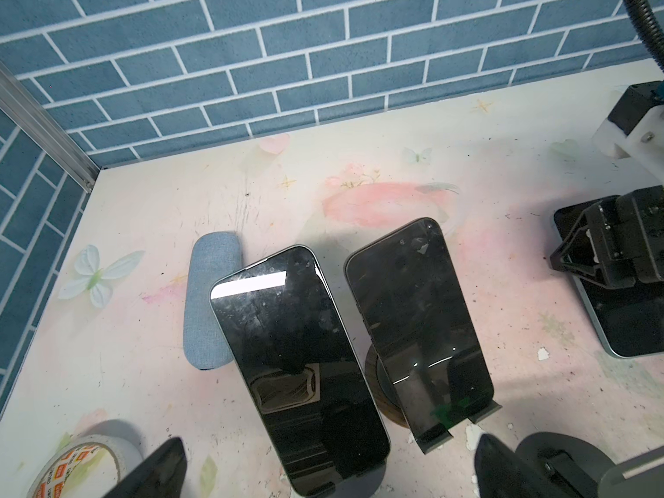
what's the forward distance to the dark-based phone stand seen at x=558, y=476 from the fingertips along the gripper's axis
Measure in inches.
2.8 in.

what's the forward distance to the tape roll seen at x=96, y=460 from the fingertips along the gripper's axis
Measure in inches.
4.9 in.

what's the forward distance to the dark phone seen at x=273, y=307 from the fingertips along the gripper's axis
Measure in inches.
3.7 in.

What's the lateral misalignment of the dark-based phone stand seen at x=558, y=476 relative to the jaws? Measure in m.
0.177 m to the right.

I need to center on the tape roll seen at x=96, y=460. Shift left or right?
Left.

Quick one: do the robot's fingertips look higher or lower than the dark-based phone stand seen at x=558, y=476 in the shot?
Higher.

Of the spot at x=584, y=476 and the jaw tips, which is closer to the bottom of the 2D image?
The spot at x=584, y=476.

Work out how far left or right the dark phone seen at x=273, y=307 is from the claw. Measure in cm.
3.1 cm to the left.

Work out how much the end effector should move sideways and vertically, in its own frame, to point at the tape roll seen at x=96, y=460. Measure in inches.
8.8 in to the left and 7.4 in down.

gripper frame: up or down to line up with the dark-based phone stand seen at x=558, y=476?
Down.

